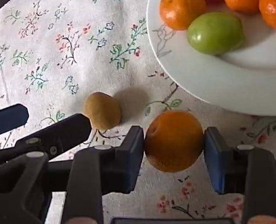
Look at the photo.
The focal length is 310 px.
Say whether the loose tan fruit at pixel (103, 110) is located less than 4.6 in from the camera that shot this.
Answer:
no
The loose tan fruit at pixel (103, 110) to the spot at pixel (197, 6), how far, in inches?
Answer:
3.8 in
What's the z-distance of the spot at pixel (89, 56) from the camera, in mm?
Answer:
276 mm
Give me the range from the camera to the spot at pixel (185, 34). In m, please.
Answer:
0.213 m
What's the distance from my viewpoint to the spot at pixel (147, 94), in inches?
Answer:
8.9 in
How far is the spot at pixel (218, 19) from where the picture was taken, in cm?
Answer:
18.0 cm
